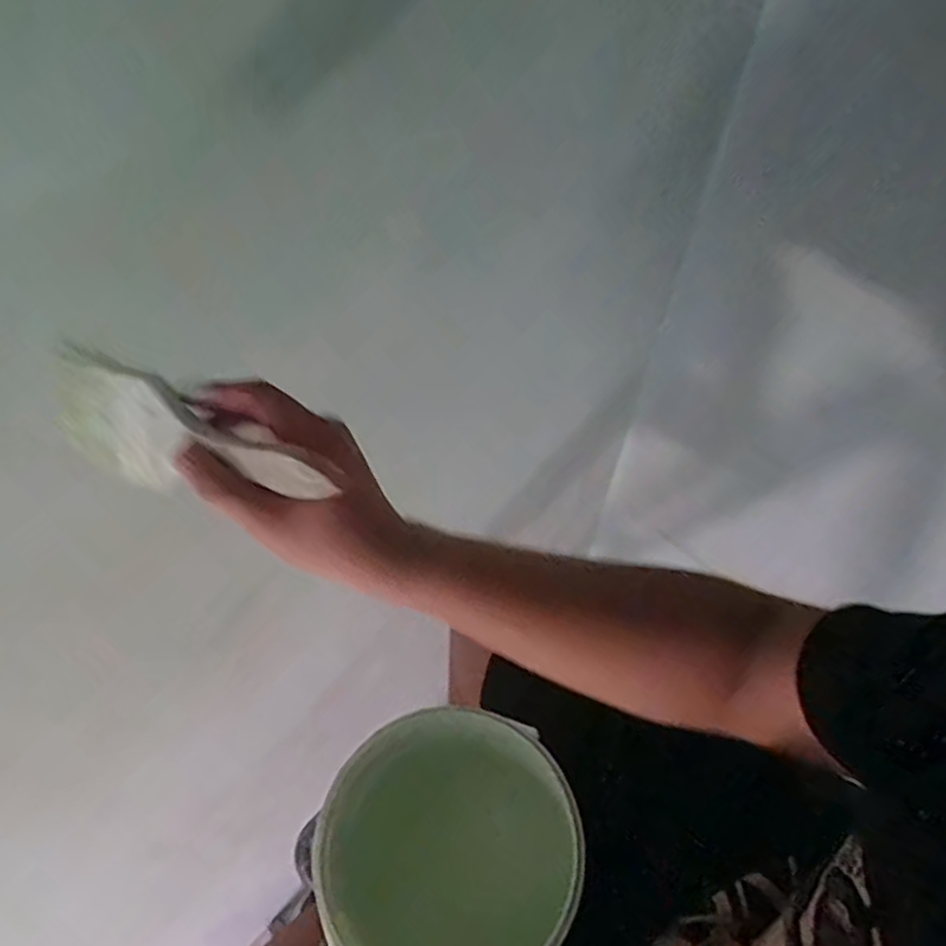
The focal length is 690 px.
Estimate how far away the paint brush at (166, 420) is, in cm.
36.4
